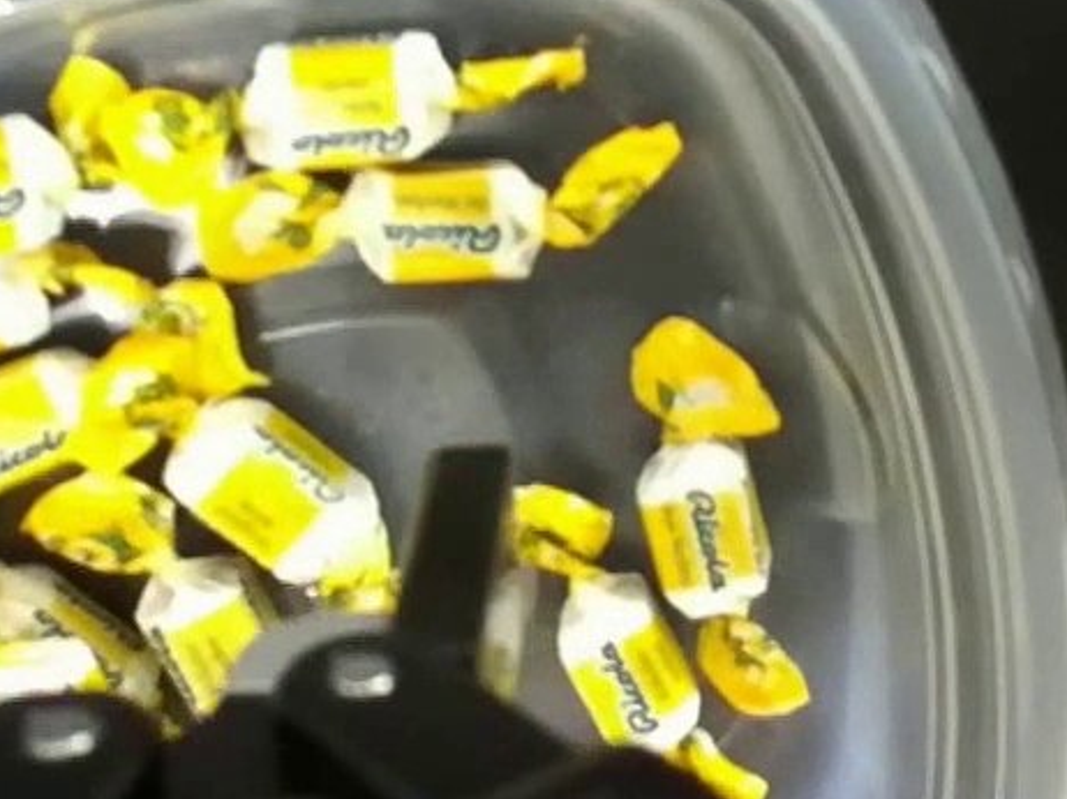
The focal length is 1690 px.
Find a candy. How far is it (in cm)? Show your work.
Position in the image: (347, 98)
Endpoints: (239, 112), (577, 82)
Apparent size = sqrt((577 - 239)^2 + (112 - 82)^2) = 339 px
Actual size: about 4.2 cm
Distance = focal length * actual size / apparent size = 1690 * 4.2 / 339 = 20.9 cm
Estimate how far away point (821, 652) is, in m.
0.234
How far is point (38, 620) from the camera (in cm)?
22.0
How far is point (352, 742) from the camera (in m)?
0.108
